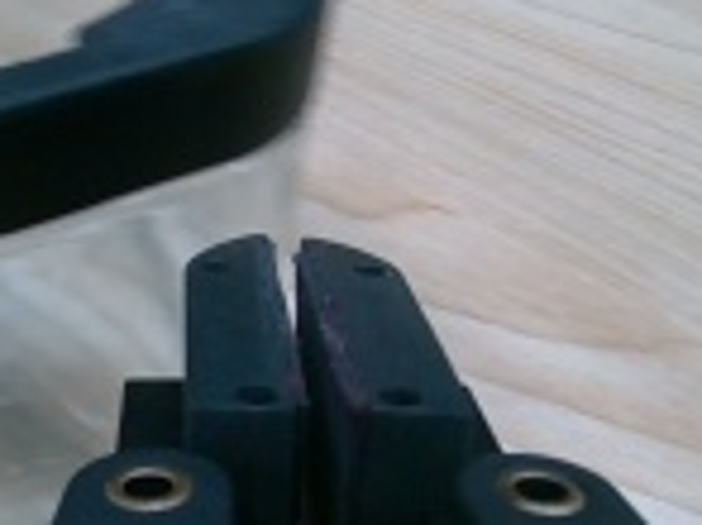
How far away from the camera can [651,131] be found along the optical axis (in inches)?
9.05

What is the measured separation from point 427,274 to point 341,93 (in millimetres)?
54

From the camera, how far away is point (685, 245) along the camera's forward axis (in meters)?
0.207

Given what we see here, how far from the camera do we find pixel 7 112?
8.5 centimetres

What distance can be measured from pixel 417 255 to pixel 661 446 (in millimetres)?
53

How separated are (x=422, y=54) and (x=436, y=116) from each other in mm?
22

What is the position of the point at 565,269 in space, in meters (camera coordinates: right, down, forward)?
(0.038, 0.001, 0.198)

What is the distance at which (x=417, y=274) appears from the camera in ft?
0.629

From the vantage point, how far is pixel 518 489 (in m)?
0.075

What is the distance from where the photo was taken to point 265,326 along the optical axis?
0.292 ft

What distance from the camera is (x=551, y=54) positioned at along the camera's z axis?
24.6 centimetres

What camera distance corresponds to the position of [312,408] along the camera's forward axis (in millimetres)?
89

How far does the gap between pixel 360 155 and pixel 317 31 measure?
4.32 inches

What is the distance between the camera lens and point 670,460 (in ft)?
0.561

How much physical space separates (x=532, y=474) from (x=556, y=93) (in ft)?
0.561

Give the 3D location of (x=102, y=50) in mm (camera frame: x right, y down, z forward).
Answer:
(-22, -19, 91)

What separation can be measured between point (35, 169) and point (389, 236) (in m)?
0.112

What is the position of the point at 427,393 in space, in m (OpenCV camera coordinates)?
(0.005, 0.010, 0.080)
